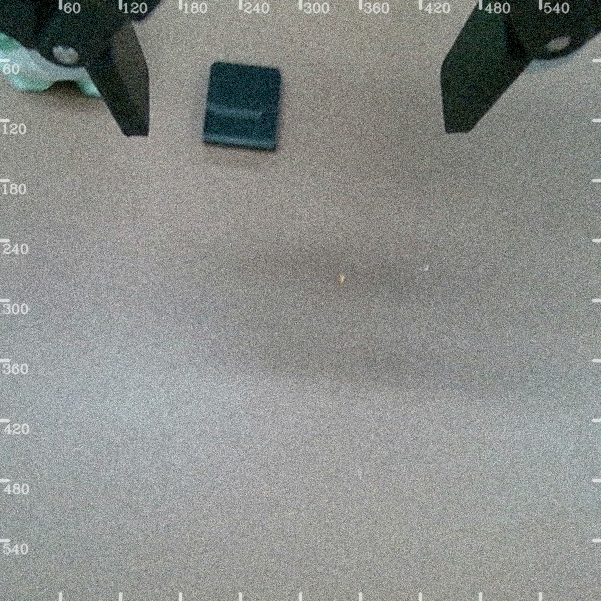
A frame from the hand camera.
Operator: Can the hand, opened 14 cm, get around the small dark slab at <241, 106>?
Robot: Yes.
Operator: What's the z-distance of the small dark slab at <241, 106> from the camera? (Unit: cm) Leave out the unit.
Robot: 48.8
